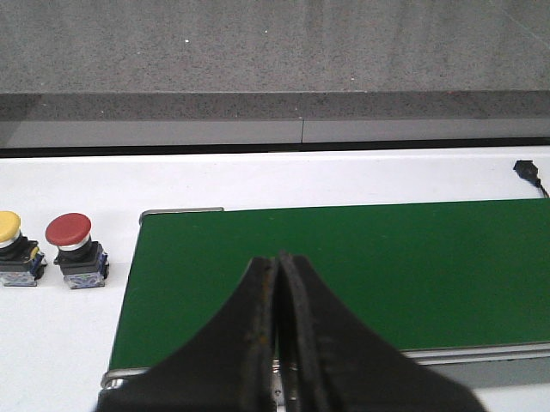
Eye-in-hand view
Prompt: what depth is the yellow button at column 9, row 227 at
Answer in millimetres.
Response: 385 mm

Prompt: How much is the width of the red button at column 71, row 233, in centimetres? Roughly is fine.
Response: 4 cm

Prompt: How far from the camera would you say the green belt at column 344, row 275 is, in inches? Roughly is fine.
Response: 14 in

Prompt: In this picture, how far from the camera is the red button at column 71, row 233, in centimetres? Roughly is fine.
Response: 38 cm

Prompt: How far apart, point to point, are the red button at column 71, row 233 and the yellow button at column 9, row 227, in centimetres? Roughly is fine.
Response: 6 cm

